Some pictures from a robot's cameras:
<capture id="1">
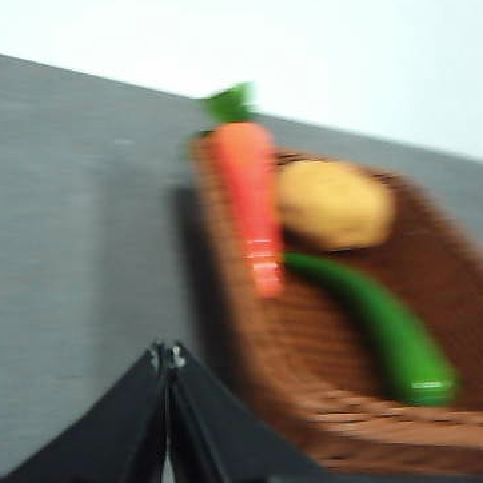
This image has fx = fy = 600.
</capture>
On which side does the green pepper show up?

Right.

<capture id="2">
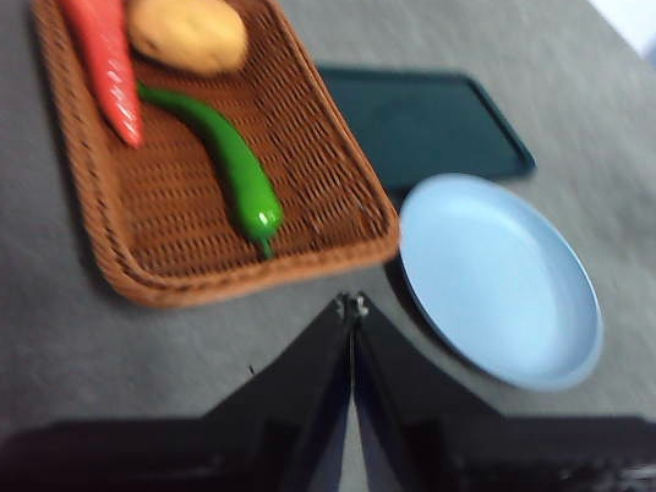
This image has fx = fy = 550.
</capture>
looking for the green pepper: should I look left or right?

Left.

